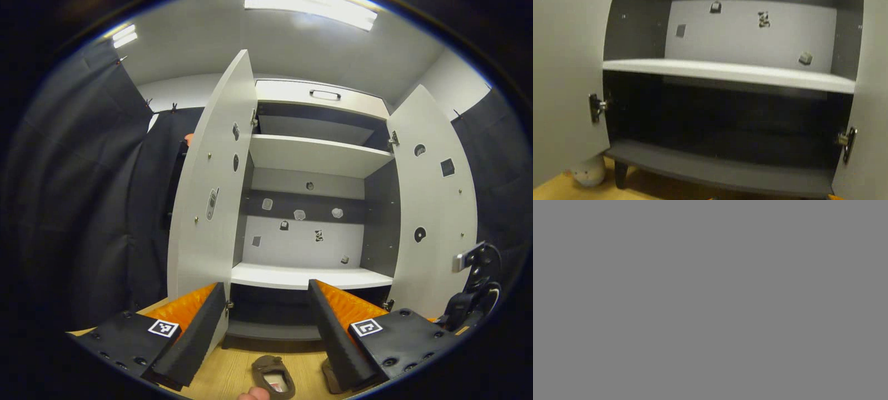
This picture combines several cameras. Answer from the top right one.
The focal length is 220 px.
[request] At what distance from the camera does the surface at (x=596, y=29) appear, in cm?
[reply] 36 centimeters
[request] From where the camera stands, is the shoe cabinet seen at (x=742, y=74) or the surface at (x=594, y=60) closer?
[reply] the shoe cabinet seen at (x=742, y=74)
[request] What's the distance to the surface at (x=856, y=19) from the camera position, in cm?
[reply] 33 centimeters
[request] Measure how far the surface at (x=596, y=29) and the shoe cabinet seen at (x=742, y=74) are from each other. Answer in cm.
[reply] 31 centimeters
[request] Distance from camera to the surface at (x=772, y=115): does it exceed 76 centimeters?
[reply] no
